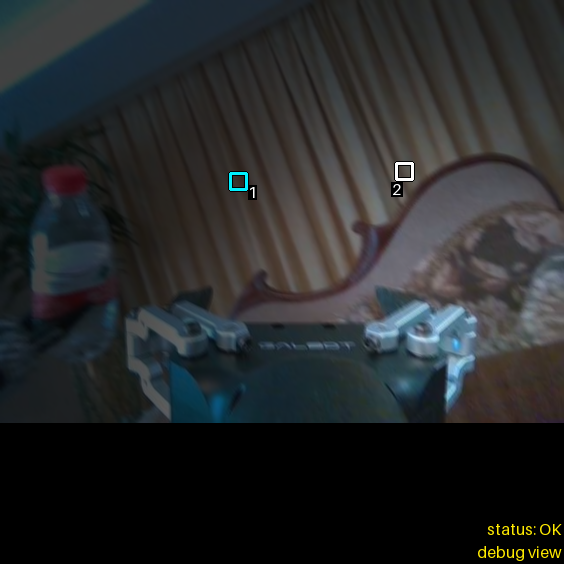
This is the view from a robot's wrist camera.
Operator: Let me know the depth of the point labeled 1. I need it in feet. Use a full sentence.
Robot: The range from the camera to the point labeled 1 is 7.7 feet.
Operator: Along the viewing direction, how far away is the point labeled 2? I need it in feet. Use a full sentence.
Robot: The camera sees the point labeled 2 at a depth of 6.9 feet.
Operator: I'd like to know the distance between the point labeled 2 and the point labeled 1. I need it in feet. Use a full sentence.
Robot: The point labeled 2 and the point labeled 1 are 3.5 feet apart.
